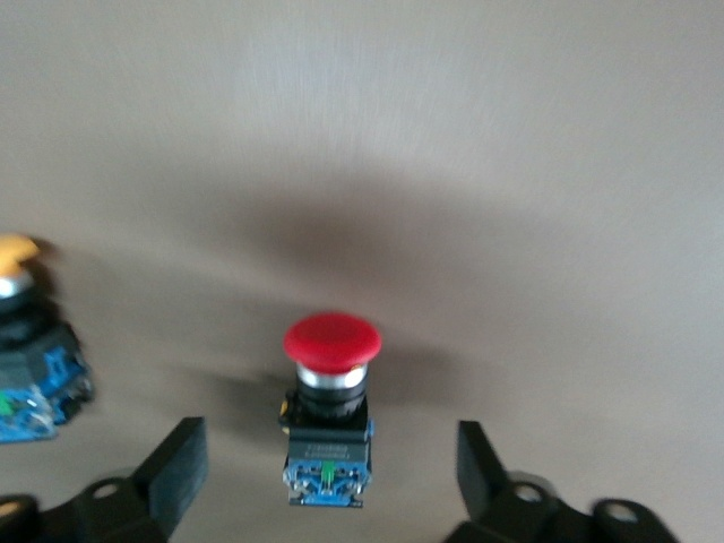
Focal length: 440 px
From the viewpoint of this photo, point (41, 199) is 0.176 meters away.
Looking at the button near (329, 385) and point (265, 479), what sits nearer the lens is the button near (329, 385).
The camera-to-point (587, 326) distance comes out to 0.194 meters.
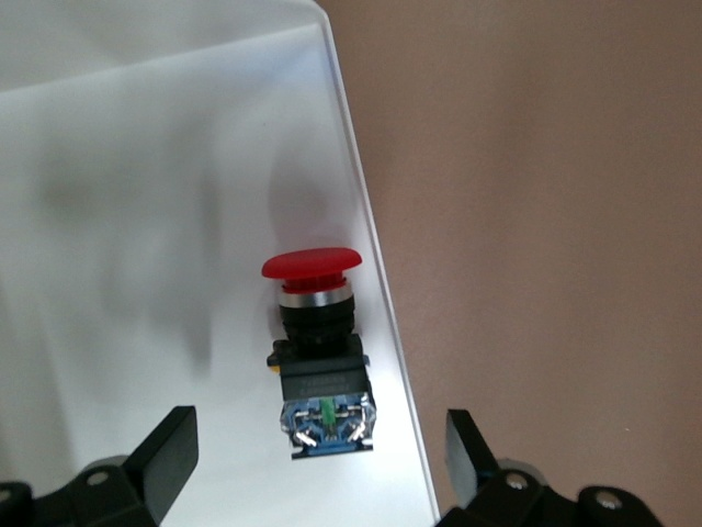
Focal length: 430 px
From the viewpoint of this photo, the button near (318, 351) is 0.161 meters away.
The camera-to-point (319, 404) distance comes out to 0.162 meters.
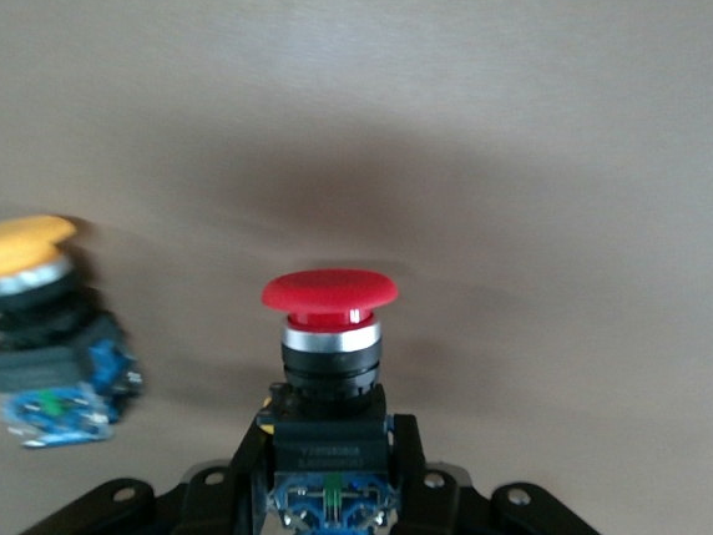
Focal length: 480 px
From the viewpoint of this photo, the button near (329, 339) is 0.130 meters away.
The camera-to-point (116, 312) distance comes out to 0.190 meters.
